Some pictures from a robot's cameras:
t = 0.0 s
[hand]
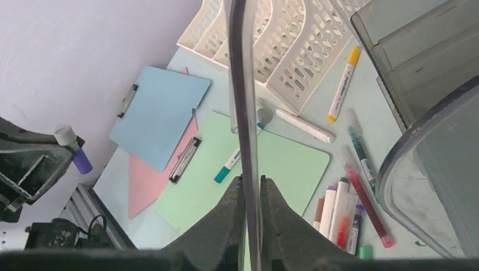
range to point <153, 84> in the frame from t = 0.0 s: 89.6 cm.
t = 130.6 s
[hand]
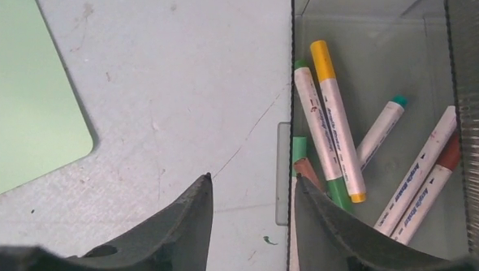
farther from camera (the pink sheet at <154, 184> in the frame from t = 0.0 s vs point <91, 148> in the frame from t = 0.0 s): Point <91, 148> in the frame from t = 0.0 s.
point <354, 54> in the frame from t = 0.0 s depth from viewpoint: 51.5 cm.
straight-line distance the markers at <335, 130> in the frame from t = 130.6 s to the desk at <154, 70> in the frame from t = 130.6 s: 15.1 cm.
